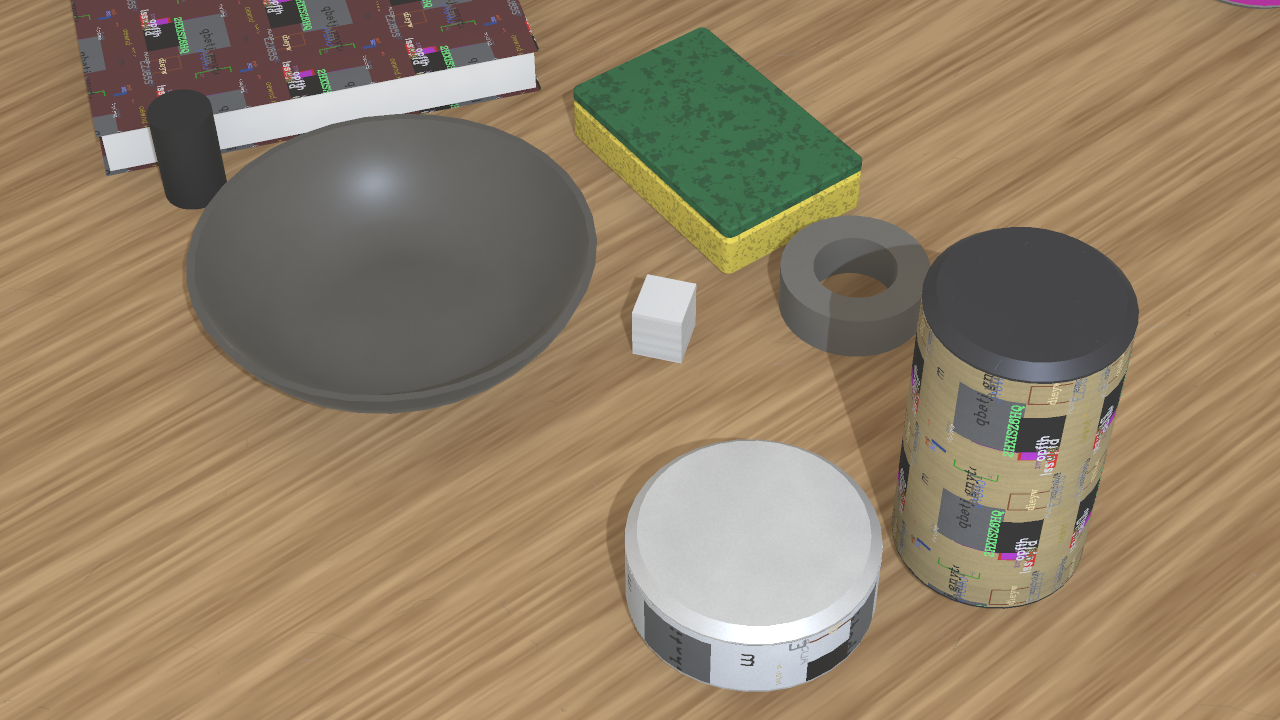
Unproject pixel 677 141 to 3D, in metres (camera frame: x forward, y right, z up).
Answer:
(0.835, 0.015, 0.087)

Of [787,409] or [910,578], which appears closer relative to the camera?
[910,578]

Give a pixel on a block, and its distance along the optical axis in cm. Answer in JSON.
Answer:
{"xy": [664, 318], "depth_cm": 77.5}

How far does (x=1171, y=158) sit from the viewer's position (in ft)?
2.838

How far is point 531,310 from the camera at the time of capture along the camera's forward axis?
79.4cm

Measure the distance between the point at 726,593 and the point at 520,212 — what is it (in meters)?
0.208

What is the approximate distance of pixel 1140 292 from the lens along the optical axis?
813mm

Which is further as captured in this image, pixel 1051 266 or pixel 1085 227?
pixel 1085 227

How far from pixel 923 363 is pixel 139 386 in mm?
303

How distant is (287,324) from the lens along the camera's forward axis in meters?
0.797

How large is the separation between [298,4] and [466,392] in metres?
0.248

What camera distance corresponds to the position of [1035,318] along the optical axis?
2.086ft

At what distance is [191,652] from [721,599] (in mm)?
179

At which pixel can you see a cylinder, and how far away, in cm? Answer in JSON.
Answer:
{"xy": [186, 148], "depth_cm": 82.5}

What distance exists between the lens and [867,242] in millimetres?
808

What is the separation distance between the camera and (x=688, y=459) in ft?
2.338

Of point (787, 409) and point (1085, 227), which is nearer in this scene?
point (787, 409)

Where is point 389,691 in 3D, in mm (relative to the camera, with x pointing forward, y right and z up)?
(692, -82, -109)

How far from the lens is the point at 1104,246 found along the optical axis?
2.725 ft
